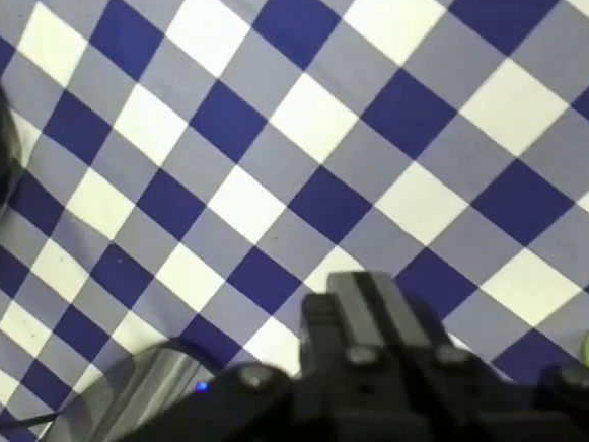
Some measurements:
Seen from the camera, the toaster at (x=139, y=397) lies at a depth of 551 millimetres.
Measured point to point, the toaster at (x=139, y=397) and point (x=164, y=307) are 75 millimetres apart.
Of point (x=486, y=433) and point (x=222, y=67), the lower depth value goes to point (x=486, y=433).
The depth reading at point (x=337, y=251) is 522 millimetres.
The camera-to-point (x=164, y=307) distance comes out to 587 millimetres.
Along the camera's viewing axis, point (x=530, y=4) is 425 millimetres out.
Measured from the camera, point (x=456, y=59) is 447 millimetres away.
